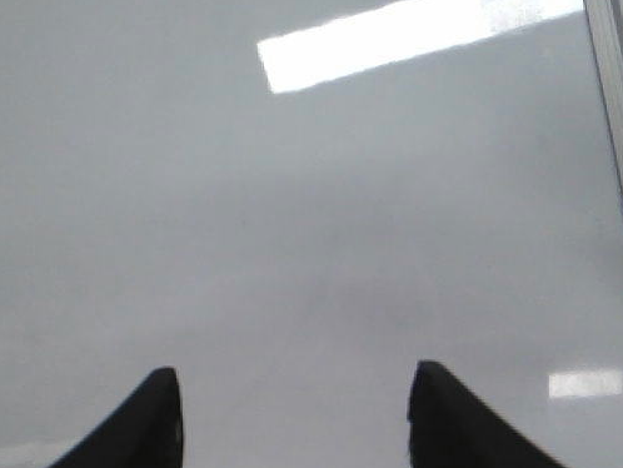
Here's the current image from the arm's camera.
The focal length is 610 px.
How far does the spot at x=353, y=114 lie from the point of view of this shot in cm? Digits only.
26.9

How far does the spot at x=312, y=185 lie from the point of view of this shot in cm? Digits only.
27.1

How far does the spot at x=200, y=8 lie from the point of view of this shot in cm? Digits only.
28.7

